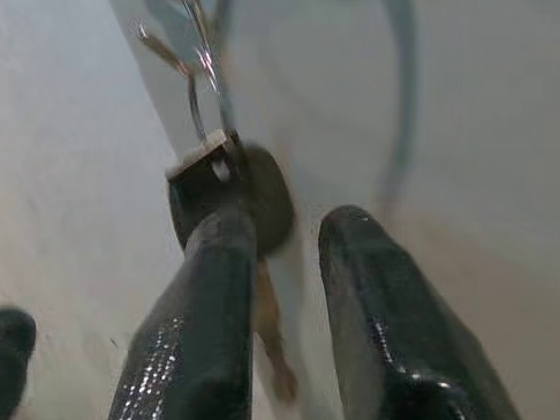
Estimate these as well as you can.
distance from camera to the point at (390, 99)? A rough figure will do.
That's 10 cm.
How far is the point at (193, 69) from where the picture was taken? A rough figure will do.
14 cm from the camera.
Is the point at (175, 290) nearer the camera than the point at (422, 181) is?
Yes.
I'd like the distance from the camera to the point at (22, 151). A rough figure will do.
Roughly 32 cm.
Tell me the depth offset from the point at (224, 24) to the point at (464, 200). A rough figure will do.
-3 cm, approximately.
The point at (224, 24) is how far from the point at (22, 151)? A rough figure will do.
Somewhere around 25 cm.
